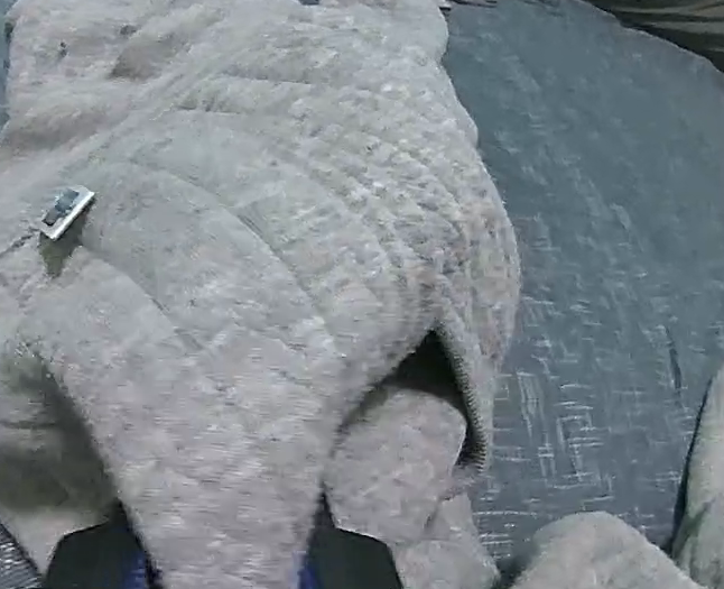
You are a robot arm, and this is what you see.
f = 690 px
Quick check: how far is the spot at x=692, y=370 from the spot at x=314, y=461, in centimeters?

Around 31.1 cm, point to point.

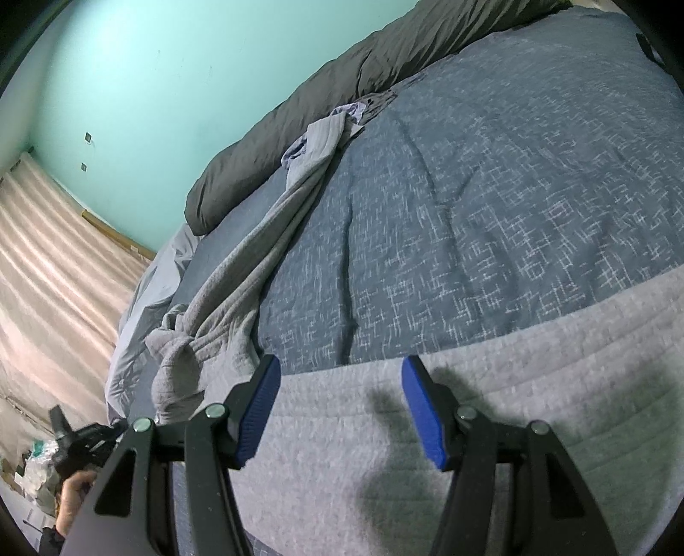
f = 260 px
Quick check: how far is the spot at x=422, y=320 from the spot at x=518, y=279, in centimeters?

Around 6.9 cm, point to point.

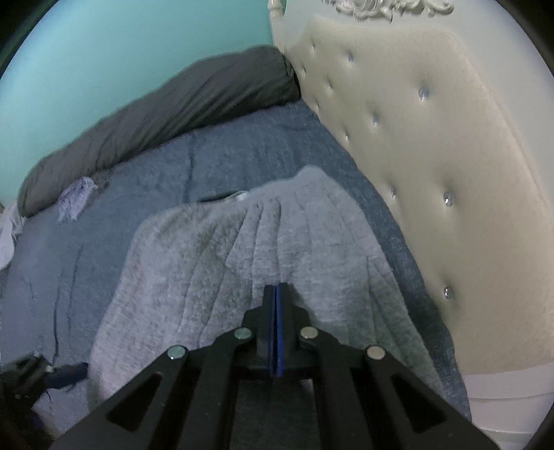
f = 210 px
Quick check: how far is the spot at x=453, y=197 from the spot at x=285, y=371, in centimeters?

Around 26.9 cm, point to point.

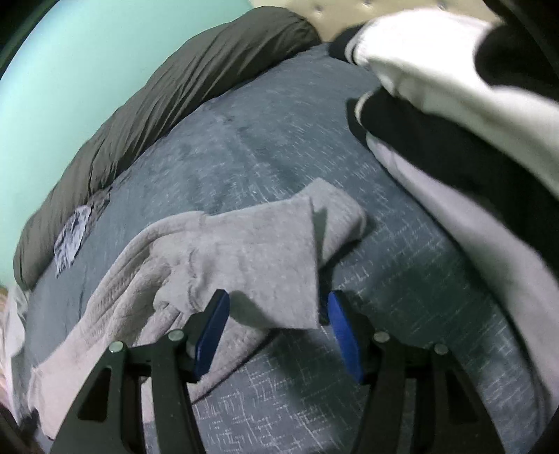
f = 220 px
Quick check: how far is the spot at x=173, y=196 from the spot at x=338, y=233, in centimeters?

Around 26.5 cm, point to point.

